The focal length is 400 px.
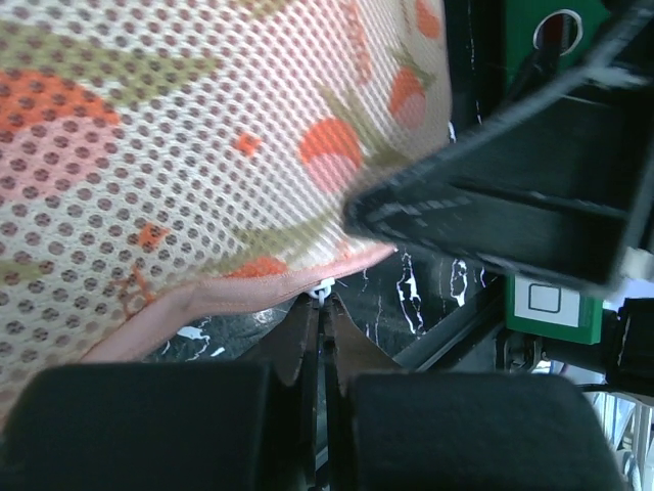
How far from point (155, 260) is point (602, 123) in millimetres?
138

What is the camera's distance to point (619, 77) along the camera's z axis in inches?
4.51

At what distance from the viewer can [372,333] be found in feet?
0.33

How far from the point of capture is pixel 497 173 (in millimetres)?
123

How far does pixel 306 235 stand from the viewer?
0.14 m

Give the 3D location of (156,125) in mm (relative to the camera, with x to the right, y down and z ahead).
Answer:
(-49, -35, 113)

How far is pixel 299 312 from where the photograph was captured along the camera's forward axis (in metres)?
0.12

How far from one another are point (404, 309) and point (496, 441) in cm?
23.0

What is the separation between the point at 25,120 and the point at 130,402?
93 mm

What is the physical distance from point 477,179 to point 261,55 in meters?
0.08

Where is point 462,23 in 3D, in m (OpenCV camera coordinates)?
(0.091, -0.154, 0.268)

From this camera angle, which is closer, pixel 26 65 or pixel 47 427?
pixel 47 427

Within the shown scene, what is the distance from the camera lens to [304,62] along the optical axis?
0.14 m

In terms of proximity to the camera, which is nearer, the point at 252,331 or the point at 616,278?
the point at 616,278

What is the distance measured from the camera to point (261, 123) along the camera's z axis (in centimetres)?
13.3

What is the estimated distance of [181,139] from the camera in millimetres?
119

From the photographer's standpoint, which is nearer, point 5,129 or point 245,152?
point 5,129

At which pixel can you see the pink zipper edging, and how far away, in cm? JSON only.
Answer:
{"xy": [224, 302], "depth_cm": 13.2}
